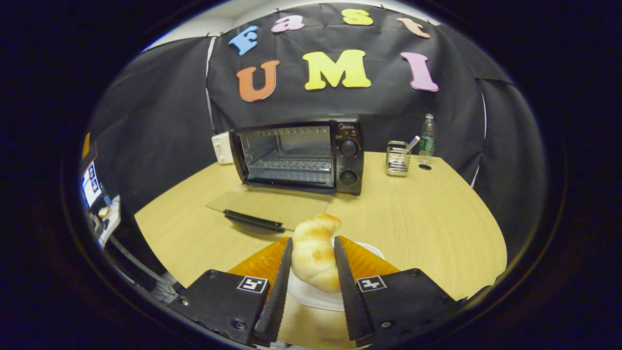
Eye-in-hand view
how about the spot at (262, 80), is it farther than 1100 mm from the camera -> Nope
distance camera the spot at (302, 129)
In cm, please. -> Around 32.6 cm
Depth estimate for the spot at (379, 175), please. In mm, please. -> Around 491 mm
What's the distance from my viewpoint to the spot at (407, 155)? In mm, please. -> Around 439 mm
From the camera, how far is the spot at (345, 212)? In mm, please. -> Around 342 mm
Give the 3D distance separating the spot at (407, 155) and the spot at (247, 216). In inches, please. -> Around 19.6 in
